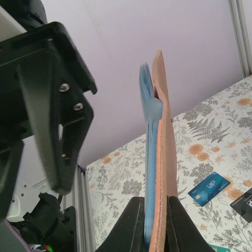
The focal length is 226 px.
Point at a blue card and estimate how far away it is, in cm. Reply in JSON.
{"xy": [209, 188], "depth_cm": 51.1}
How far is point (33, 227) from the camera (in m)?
0.445
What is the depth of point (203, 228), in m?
0.440
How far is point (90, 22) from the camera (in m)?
0.631
